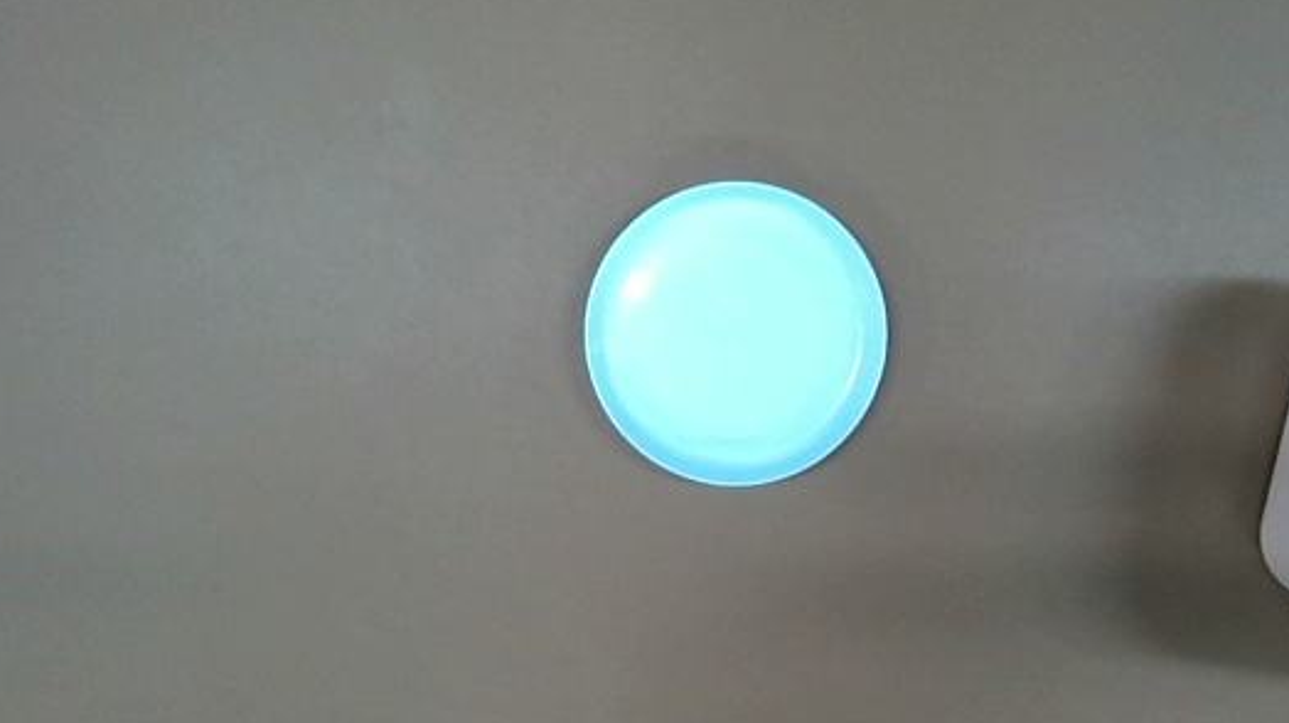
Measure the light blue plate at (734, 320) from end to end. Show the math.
Actual size ~ 18.6 cm
Edges: (736, 183), (736, 485)
Size in the image = 485 - 183 = 302 px
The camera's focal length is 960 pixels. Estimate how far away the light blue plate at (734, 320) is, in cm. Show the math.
Distance from the camera = focal length * actual size / size in the image = 960 * 18.6 / 302 = 59.1 cm
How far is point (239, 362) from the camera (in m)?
0.596
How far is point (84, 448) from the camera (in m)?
0.600
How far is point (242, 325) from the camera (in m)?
0.593
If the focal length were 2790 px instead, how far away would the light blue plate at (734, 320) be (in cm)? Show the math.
Distance from the camera = focal length * actual size / size in the image = 2790 * 18.6 / 302 = 171.8 cm
